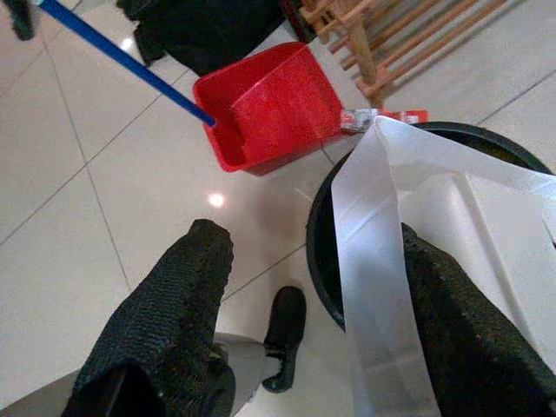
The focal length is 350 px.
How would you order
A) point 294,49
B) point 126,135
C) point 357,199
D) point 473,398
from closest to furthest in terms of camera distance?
1. point 473,398
2. point 357,199
3. point 294,49
4. point 126,135

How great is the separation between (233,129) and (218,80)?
10.5 cm

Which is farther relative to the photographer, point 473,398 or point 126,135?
point 126,135

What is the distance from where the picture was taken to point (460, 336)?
65 millimetres

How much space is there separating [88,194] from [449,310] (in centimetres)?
105.8

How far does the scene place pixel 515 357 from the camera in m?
0.058

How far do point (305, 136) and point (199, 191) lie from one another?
27.6 cm

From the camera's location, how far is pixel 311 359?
0.622 meters

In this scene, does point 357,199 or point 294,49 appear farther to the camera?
point 294,49

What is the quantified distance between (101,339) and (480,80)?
0.699 metres

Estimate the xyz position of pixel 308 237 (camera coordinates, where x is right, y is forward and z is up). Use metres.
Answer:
(0.038, 0.406, -0.037)

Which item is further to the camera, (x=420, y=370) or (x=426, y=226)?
(x=426, y=226)

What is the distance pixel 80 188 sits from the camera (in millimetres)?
988

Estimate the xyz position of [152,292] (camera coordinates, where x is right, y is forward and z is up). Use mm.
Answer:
(-23, 66, -16)

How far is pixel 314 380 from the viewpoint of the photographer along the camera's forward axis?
0.612m

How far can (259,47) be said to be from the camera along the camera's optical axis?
0.800m

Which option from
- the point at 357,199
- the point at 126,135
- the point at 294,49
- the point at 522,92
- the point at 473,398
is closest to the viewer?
the point at 473,398

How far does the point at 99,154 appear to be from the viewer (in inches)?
38.54

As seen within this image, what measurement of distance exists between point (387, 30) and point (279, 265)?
468 mm

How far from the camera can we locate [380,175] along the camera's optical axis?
102 millimetres

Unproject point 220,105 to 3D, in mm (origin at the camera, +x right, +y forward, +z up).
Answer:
(-123, 770, 221)

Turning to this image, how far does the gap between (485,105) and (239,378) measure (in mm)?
571

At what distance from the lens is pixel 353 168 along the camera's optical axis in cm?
11.4
